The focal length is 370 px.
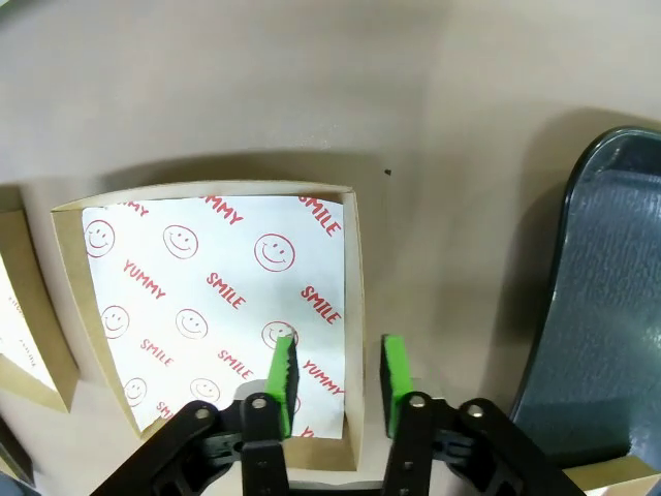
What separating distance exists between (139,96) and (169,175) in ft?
0.126

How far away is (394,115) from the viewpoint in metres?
0.133

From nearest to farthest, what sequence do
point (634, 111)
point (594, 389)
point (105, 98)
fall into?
point (634, 111)
point (105, 98)
point (594, 389)

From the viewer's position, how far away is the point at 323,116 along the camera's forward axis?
136 millimetres

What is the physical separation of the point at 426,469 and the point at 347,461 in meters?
0.117

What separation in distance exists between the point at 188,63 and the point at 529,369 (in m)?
0.190

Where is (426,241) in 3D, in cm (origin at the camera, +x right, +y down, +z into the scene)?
(3.9, -0.6, 15.1)

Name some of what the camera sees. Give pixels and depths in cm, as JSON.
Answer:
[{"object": "empty lined box", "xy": [208, 290], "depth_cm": 17.1}]

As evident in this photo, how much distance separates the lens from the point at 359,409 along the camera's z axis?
16.9 centimetres

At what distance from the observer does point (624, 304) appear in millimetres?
146

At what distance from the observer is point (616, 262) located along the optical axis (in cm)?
13.9

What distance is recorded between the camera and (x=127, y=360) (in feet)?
0.593

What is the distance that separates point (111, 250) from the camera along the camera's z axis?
0.526 ft

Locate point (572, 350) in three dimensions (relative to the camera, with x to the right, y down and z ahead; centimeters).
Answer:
(12.2, 4.8, 15.9)

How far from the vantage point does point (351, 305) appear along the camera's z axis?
0.513 ft

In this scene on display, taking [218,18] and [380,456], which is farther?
[380,456]

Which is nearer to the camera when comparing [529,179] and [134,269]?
[529,179]

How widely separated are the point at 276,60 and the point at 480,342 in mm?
153
